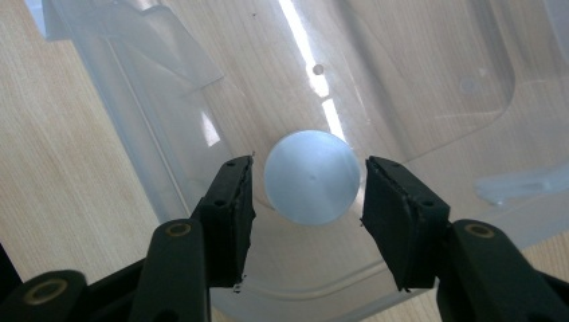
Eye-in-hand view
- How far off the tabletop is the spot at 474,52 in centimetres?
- 0.0 cm
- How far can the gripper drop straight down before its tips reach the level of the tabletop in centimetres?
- 6.4 cm
